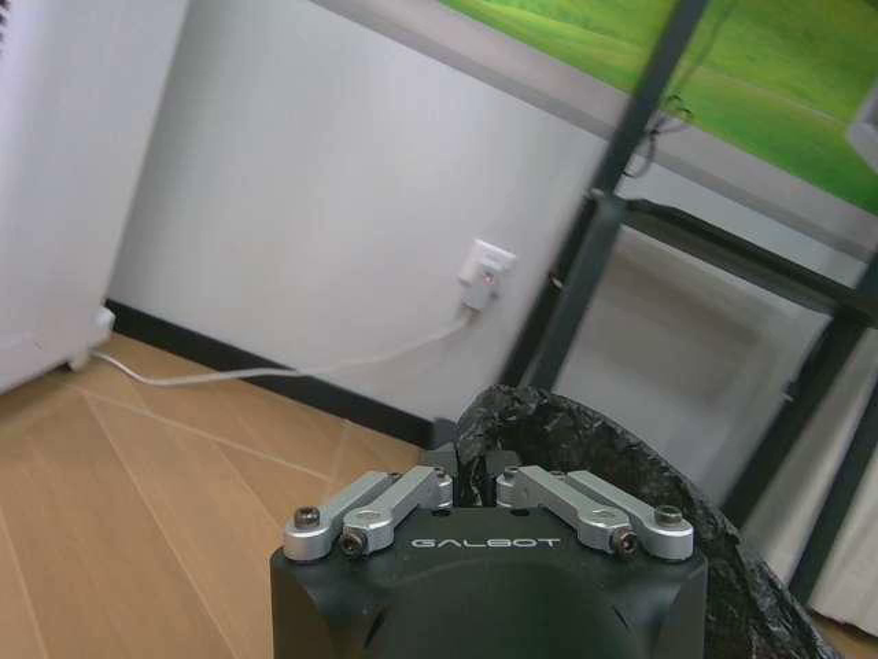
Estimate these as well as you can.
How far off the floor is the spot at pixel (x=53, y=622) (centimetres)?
0.0 cm

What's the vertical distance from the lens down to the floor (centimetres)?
47.8 cm

